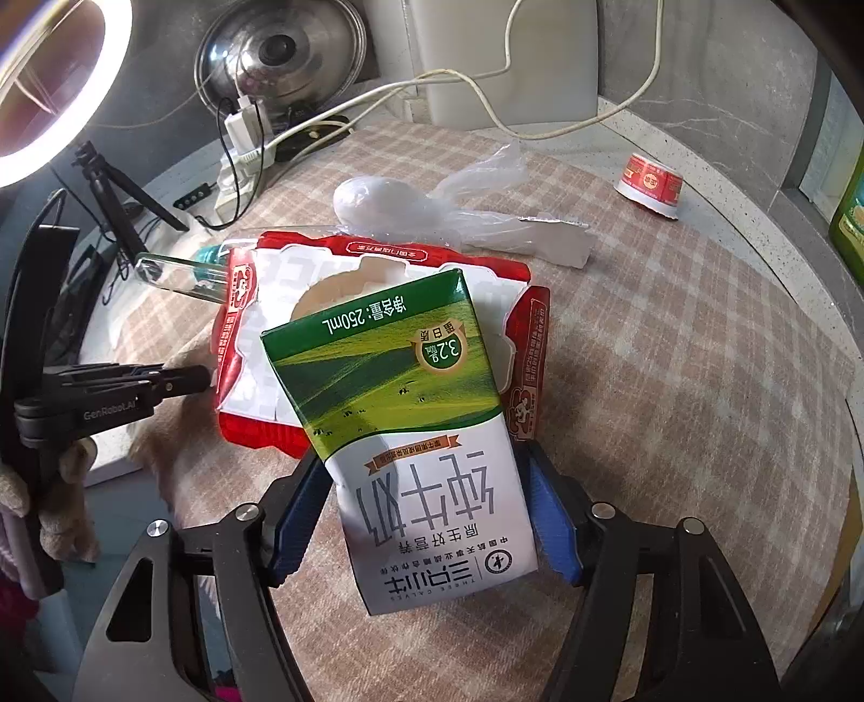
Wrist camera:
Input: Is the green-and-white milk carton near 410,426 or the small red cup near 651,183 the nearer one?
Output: the green-and-white milk carton
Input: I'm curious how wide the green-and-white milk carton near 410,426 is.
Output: about 2.2 inches
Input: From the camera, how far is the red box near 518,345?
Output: about 5.3 inches
